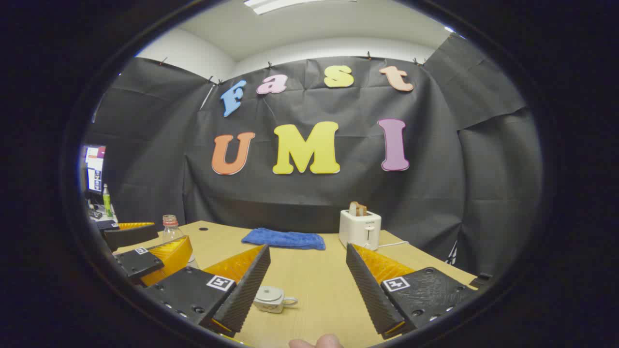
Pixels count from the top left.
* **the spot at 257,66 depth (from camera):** 95.6cm
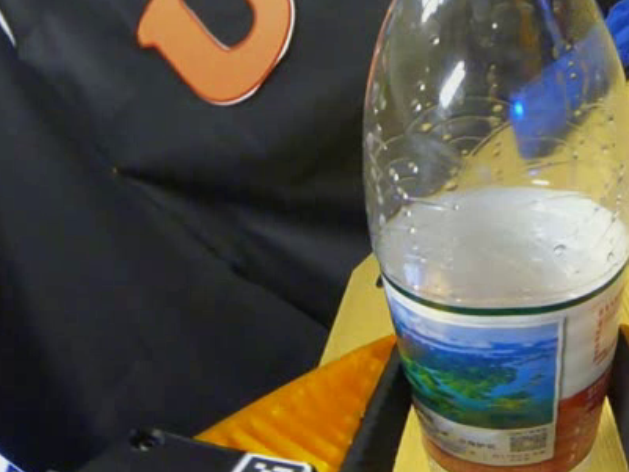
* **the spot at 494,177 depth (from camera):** 8.8cm
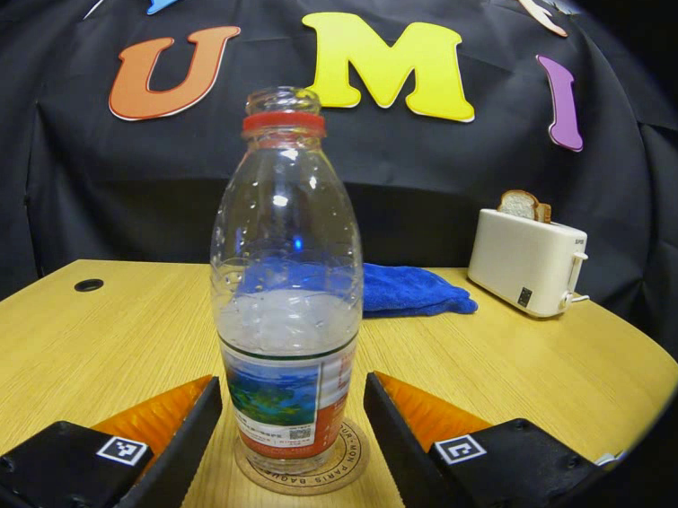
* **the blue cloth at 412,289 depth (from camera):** 36.9cm
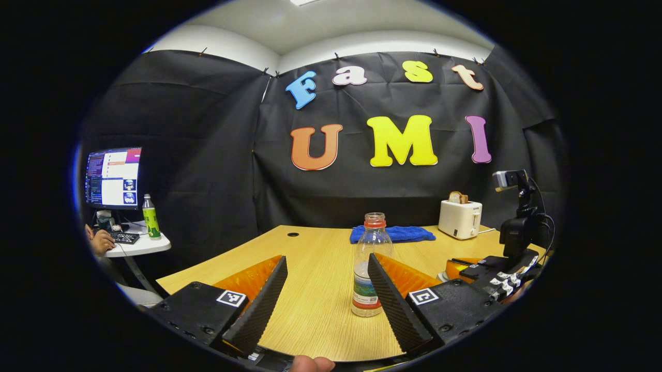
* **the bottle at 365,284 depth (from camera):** 18.0cm
